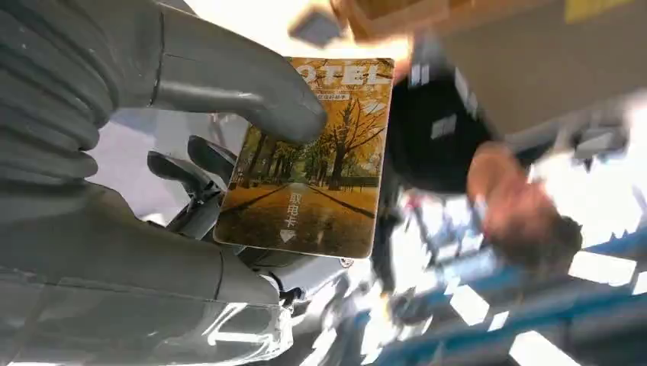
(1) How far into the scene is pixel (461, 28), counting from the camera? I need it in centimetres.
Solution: 42.9 cm.
